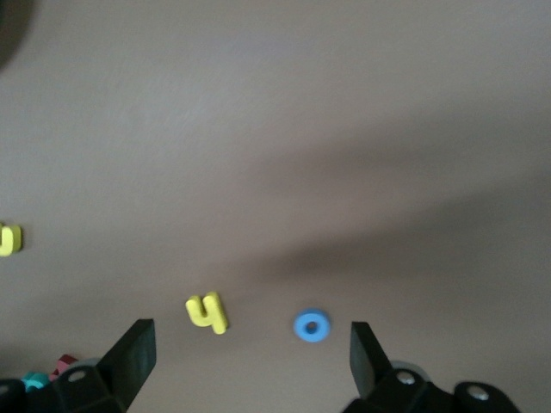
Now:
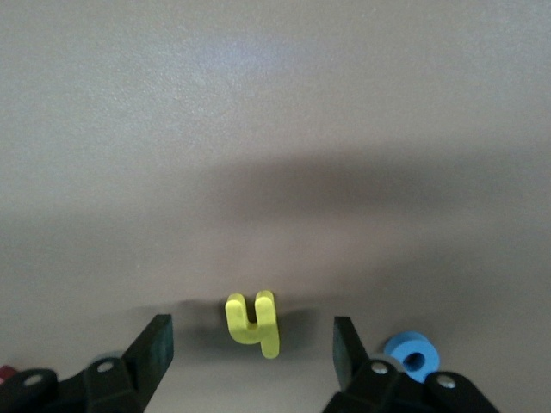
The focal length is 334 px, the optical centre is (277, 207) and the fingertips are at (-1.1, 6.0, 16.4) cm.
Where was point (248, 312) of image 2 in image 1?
[202, 306]
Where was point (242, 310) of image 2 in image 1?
[197, 305]
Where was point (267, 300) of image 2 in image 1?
[211, 298]
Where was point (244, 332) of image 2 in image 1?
[200, 319]
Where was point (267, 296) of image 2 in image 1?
[211, 295]
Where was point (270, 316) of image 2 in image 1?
[215, 307]
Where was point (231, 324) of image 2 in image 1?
[191, 315]
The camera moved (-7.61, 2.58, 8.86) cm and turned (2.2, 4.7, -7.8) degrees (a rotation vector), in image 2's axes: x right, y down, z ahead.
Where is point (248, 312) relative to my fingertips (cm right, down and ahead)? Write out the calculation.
Match in image 1: (202, 306)
Lens distortion: small
With the camera's turn undone = (202, 306) rotated by (-2.2, -4.7, 7.8) degrees = (157, 309)
Parallax in x = 157 - 248 = -91 px
Pixels from centre = 157 - 277 = -120 px
Depth = (focal length · move right - pixels from centre · move ahead) / parallax = (334 · (-7.61) - (-120) · 8.86) / (-91) = (-2541.74 - (-1063.2)) / (-91) = -1478.54 / (-91) = 16.2 cm
Right of the camera = (x - centre x) · depth / focal length = (248 - 277) · 16.2 / 334 = -1.4 cm
Down from the camera = (y - centre y) · depth / focal length = (312 - 207) · 16.2 / 334 = 5.1 cm
From the fingertips = (right, down, depth) - fingertips = (-1.4, 5.1, 16.2) - (-1.1, 6.0, 16.4) = (-0.3, -0.9, -0.2) cm
Between the fingers? yes
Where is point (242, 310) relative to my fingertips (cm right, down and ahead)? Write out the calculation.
Match in image 1: (197, 305)
Lens distortion: small
With the camera's turn undone = (197, 305) rotated by (-2.2, -4.7, 7.8) degrees = (152, 308)
Parallax in x = 152 - 242 = -90 px
Pixels from centre = 152 - 277 = -125 px
Depth = (focal length · move right - pixels from centre · move ahead) / parallax = (334 · (-7.61) - (-125) · 8.86) / (-90) = (-2541.74 - (-1107.5)) / (-90) = -1434.24 / (-90) = 15.9 cm
Right of the camera = (x - centre x) · depth / focal length = (242 - 277) · 15.9 / 334 = -1.7 cm
Down from the camera = (y - centre y) · depth / focal length = (310 - 207) · 15.9 / 334 = 4.9 cm
From the fingertips = (right, down, depth) - fingertips = (-1.7, 4.9, 15.9) - (-1.1, 6.0, 16.4) = (-0.6, -1.1, -0.5) cm
Between the fingers? maybe
